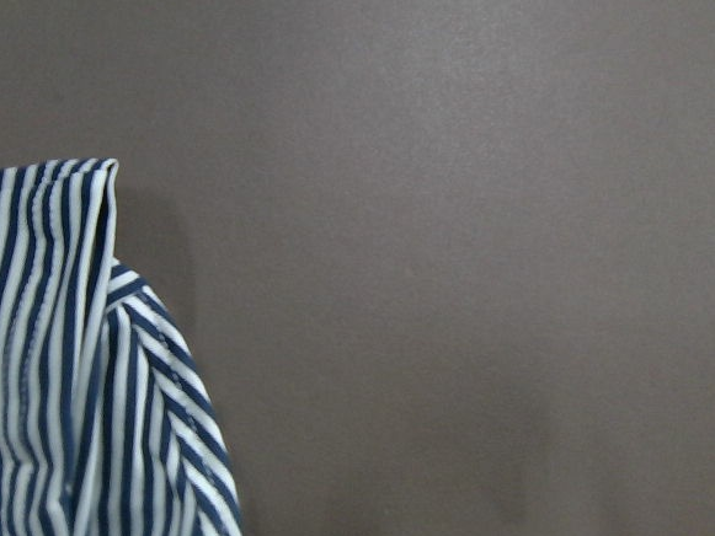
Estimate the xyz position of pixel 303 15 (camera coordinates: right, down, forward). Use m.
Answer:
(-0.018, -0.084, 0.188)

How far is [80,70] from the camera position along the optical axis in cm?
17.9

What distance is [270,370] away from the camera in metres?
0.170

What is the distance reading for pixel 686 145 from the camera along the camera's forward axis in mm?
194

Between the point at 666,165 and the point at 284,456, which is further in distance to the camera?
the point at 666,165

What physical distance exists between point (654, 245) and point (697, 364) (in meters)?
0.040

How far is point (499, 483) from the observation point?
0.562 ft

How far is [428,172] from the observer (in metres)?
0.184

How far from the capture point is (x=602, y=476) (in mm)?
175

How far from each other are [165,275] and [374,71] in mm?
94

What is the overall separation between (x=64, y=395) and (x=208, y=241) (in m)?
0.058

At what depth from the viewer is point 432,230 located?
18.2cm

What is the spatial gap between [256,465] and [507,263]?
9.9 centimetres

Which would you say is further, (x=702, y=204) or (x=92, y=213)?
(x=702, y=204)

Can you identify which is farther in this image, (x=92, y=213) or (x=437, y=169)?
(x=437, y=169)

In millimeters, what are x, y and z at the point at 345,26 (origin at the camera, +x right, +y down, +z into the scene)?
(-4, -81, 189)

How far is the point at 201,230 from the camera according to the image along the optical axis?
0.175m

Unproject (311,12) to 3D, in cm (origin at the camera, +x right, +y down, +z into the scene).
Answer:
(-1.5, -8.5, 18.9)

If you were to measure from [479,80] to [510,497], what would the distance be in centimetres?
13.3

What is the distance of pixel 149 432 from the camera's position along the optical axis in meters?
0.158

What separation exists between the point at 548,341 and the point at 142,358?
0.122 meters
